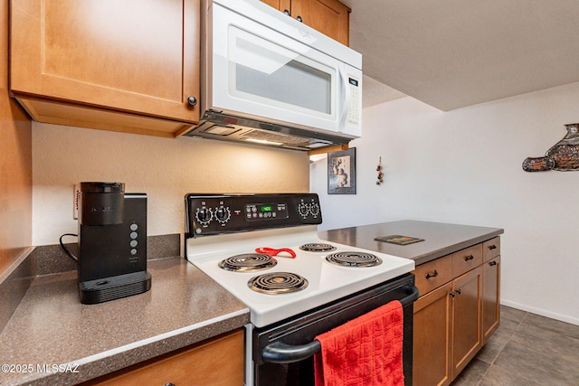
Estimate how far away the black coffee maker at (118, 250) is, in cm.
75.3
